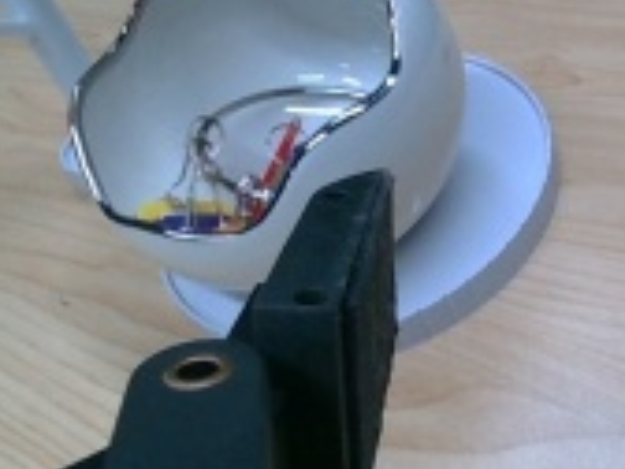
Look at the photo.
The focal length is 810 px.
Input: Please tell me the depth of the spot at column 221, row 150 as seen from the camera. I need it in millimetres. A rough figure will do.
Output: 317 mm
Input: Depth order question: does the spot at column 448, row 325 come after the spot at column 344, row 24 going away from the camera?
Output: no
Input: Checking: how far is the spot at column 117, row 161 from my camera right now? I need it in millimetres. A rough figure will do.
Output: 304 mm
